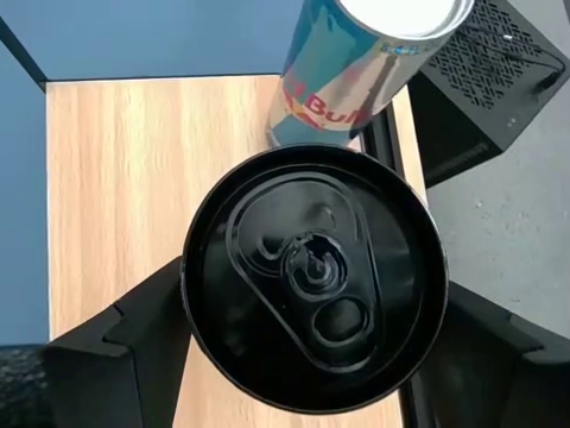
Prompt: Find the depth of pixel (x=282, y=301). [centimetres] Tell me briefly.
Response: Along the camera's viewing axis, pixel (x=282, y=301) is 8.6 cm out.

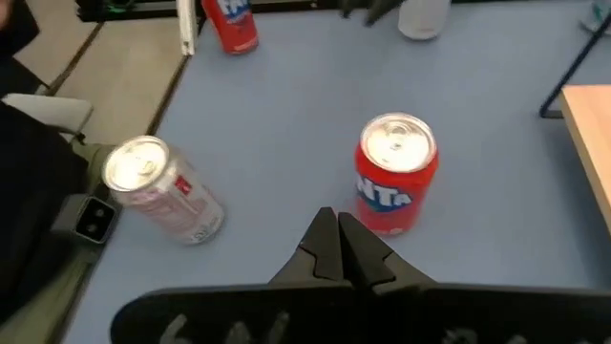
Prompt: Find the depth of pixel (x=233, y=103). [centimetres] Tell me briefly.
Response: Along the camera's viewing axis, pixel (x=233, y=103) is 45.4 cm out.

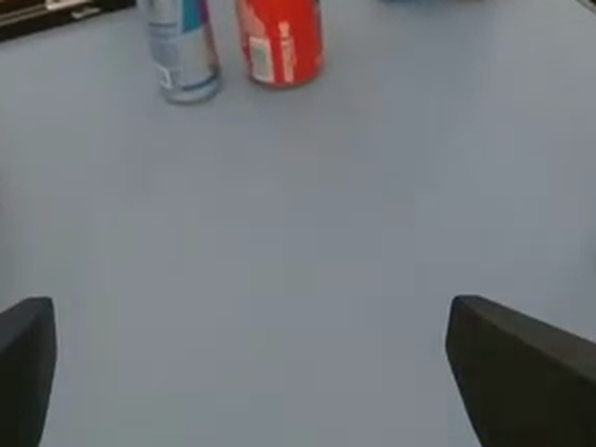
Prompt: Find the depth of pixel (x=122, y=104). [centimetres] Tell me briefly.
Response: Along the camera's viewing axis, pixel (x=122, y=104) is 54.5 cm out.

